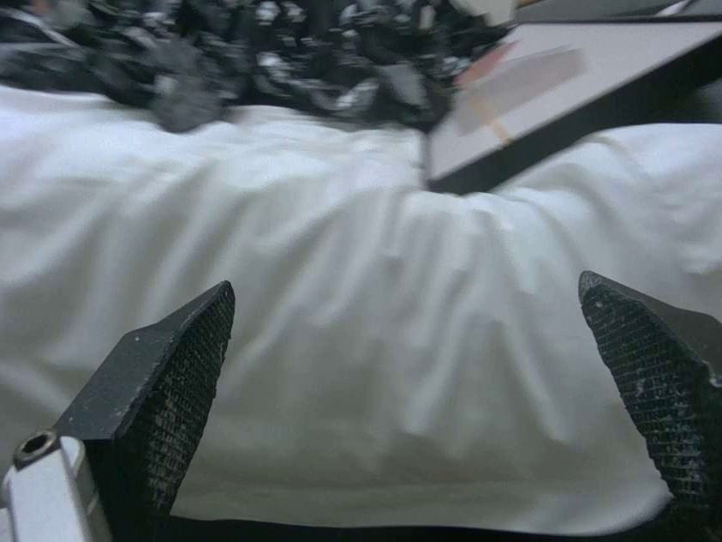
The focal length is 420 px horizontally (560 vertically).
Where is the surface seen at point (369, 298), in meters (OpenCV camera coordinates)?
(0.007, 0.017, 0.338)

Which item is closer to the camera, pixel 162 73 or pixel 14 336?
pixel 14 336

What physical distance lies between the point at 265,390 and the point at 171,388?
0.251 meters

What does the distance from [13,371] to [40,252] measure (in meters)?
0.068

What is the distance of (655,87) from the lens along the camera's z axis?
404 millimetres

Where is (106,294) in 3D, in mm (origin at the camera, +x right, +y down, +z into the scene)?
(-189, 13, 309)

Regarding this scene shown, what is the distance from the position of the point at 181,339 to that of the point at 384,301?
25.2 centimetres

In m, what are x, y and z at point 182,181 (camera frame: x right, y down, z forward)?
(-0.137, -0.051, 0.321)

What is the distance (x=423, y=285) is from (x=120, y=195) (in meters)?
0.240

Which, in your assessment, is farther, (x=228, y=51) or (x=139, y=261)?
(x=228, y=51)

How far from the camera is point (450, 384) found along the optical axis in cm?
33.1

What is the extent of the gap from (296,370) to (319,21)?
1.337ft

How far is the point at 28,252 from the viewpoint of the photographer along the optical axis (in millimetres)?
301

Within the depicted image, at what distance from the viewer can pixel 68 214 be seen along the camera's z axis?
0.307m

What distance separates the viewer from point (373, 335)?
0.335 m

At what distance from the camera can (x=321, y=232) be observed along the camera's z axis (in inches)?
13.20

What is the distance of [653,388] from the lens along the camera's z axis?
0.293ft

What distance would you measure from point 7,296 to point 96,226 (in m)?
0.069

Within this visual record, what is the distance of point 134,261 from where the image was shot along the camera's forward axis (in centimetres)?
31.1

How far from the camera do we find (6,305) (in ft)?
0.978

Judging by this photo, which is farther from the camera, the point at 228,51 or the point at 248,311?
the point at 228,51
